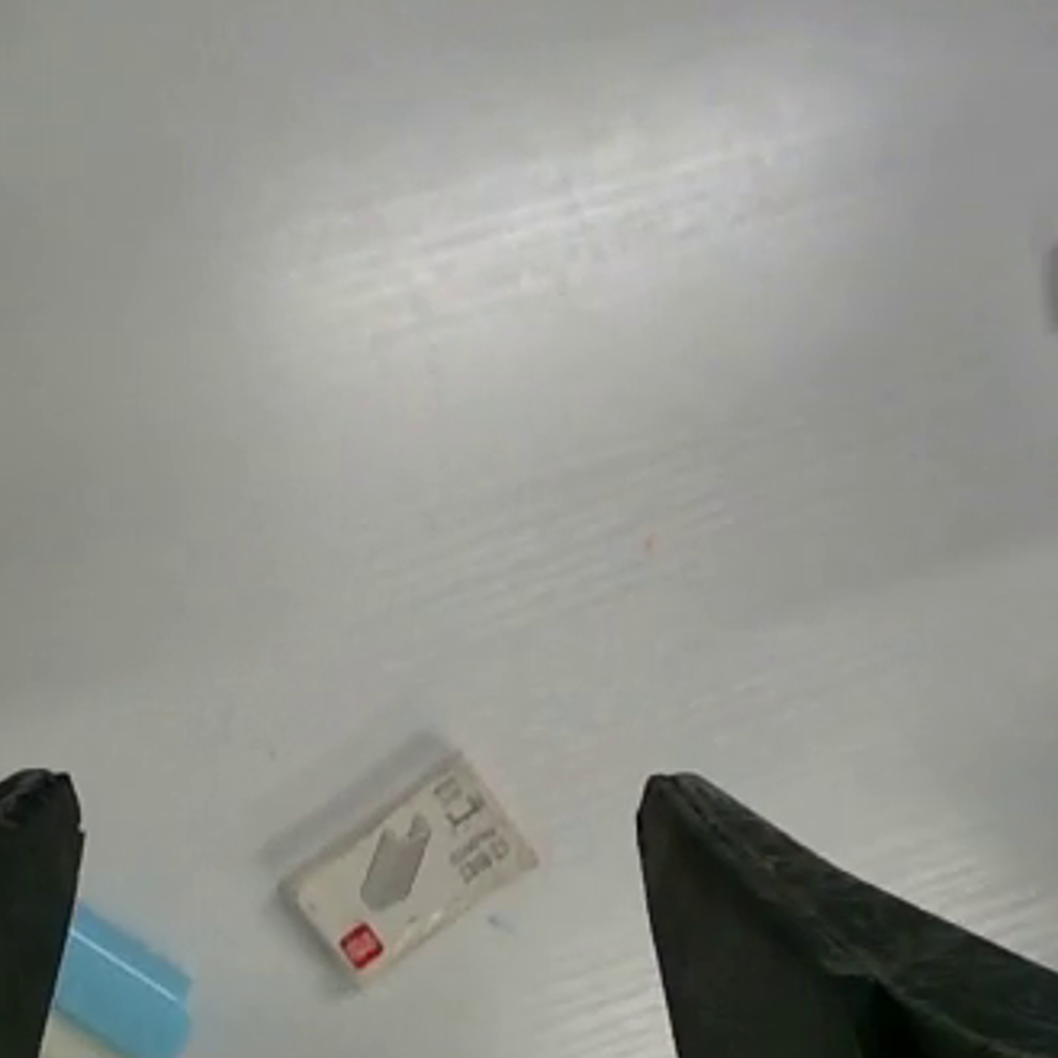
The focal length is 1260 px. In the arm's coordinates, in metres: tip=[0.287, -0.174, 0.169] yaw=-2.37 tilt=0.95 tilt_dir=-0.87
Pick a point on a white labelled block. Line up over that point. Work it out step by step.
White labelled block: at (410, 866)
Going straight down, the gripper lands at: (315, 763)
Gap right in the picture: about 0.021 m
Gap up in the picture: about -0.023 m
Picture right, in the arm's axes = (cos(yaw), sin(yaw)) = (cos(-2.37), sin(-2.37)) = (-0.717, -0.697)
Picture up, in the arm's axes = (-sin(yaw), cos(yaw)) = (0.697, -0.717)
Move = gap right * picture right + gap up * picture up = 0.021 * (-0.717, -0.697) + (-0.023) * (0.697, -0.717) = (-0.031, 0.002) m
New position = tip + move = (0.287, -0.174) + (-0.031, 0.002) = (0.256, -0.172) m
Distance to move = sqrt((-0.031)^2 + 0.002^2) = 0.031 m
Lined up before the move (within 0.02 m)? 0.031 >= 0.02, so no
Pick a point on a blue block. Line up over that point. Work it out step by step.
Blue block: at (123, 982)
Going straight down, the gripper lands at: (315, 763)
Gap right in the picture: about -0.045 m
Gap up in the picture: about -0.049 m
Picture right, in the arm's axes = (cos(yaw), sin(yaw)) = (cos(-2.37), sin(-2.37)) = (-0.717, -0.697)
Picture up, in the arm's axes = (-sin(yaw), cos(yaw)) = (0.697, -0.717)
Move = gap right * picture right + gap up * picture up = -0.045 * (-0.717, -0.697) + (-0.049) * (0.697, -0.717) = (-0.002, 0.066) m
New position = tip + move = (0.287, -0.174) + (-0.002, 0.066) = (0.285, -0.108) m
Distance to move = sqrt((-0.002)^2 + 0.066^2) = 0.066 m
Lined up before the move (within 0.02 m)? 0.066 >= 0.02, so no
